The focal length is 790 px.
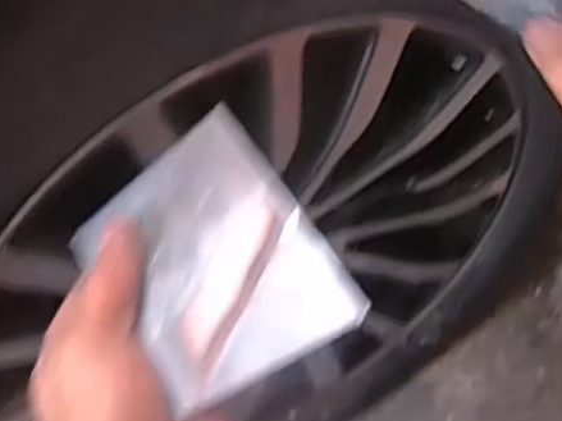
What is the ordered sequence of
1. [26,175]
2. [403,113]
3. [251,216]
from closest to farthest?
[251,216], [26,175], [403,113]

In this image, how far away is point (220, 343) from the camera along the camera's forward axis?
34.6 centimetres

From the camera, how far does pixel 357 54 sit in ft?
1.675

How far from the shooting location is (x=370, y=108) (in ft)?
1.772

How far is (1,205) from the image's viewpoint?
0.445m

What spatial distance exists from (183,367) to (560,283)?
69.1cm

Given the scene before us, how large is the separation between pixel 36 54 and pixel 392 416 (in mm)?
675

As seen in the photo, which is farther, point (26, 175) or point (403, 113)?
point (403, 113)

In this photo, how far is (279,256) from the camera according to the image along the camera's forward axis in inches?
13.96

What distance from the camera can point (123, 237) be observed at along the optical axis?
361 mm

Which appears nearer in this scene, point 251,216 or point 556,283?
point 251,216

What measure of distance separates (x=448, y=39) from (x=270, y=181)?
0.921ft

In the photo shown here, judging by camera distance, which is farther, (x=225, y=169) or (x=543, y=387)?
(x=543, y=387)

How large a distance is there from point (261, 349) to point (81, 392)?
0.244ft

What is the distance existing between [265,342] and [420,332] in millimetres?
523

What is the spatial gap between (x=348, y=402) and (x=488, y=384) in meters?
0.169

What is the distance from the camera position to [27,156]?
427 millimetres

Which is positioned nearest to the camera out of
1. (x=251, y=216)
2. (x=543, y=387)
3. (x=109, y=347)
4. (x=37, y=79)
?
(x=109, y=347)

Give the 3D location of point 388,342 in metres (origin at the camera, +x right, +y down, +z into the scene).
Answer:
(0.113, 0.137, 0.839)

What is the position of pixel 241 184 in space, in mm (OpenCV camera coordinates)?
(-18, -12, 372)

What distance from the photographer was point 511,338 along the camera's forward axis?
3.048 feet

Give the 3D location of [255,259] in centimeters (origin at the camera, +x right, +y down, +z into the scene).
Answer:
(-1.1, 2.1, 35.0)

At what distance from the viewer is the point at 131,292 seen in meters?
0.355
